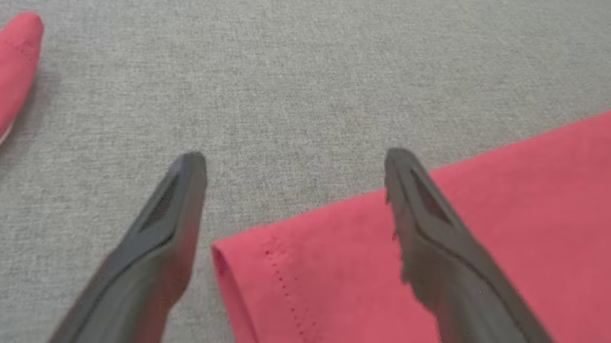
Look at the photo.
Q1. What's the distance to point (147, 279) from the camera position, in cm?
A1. 7.4

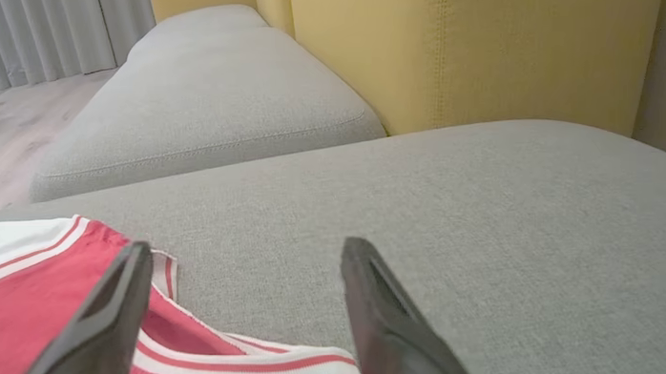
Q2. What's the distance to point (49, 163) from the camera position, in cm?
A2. 66.2

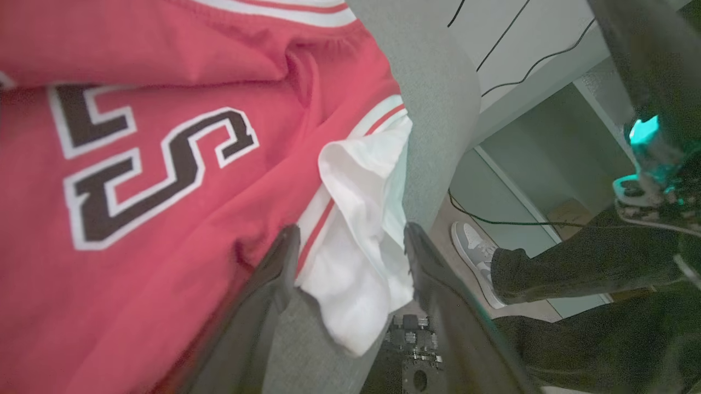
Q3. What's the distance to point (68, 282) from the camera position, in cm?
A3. 7.4

